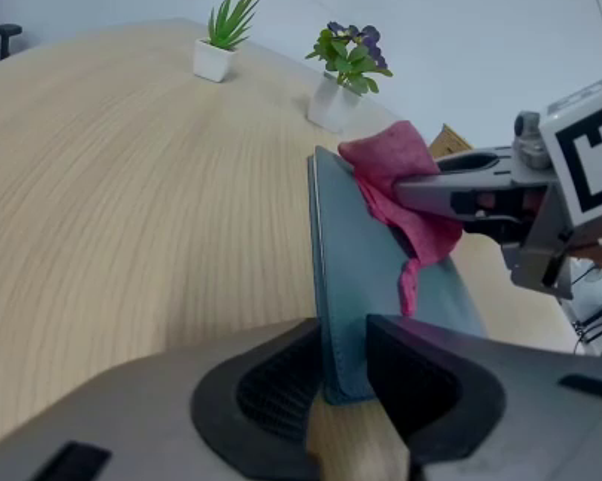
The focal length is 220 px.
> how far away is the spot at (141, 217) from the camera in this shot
The camera is 12.2 centimeters from the spot at (141, 217).
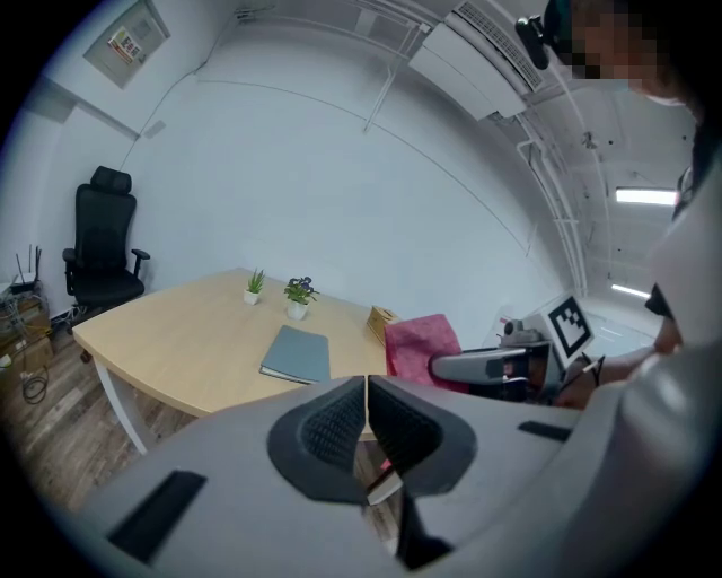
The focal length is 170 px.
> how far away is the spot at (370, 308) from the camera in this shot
The camera is 130.2 centimeters from the spot at (370, 308).
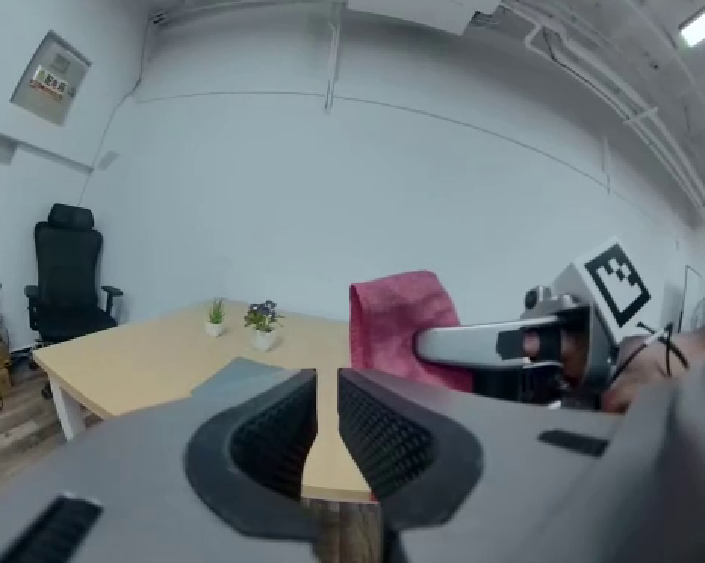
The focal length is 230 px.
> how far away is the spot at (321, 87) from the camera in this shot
The camera is 121.6 centimeters from the spot at (321, 87).
